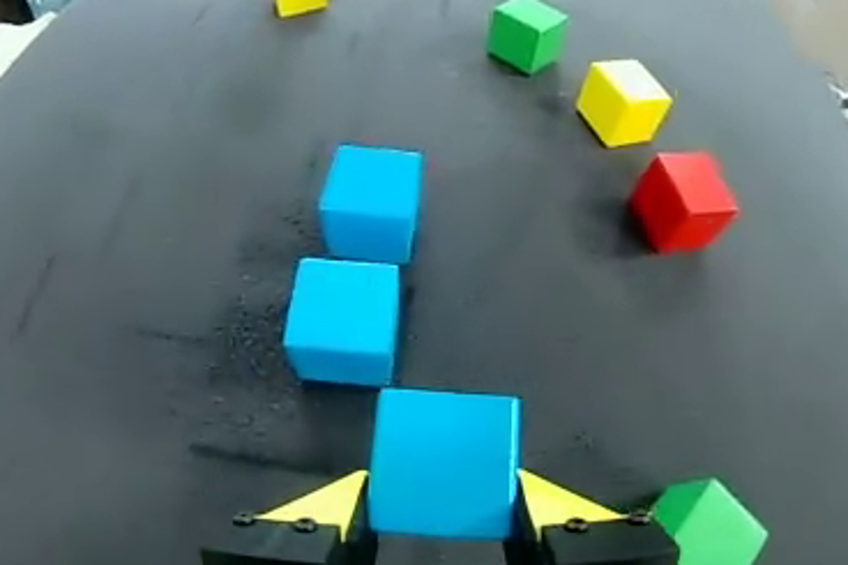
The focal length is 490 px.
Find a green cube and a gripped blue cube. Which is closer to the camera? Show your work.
Green cube: pixel (526, 28), depth ≈ 21.8 cm
Gripped blue cube: pixel (445, 446), depth ≈ 9.6 cm
Depths: 9.6 < 21.8
Closer to the camera: gripped blue cube
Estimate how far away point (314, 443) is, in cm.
14.7
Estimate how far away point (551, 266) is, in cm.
18.5
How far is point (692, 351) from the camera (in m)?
0.17
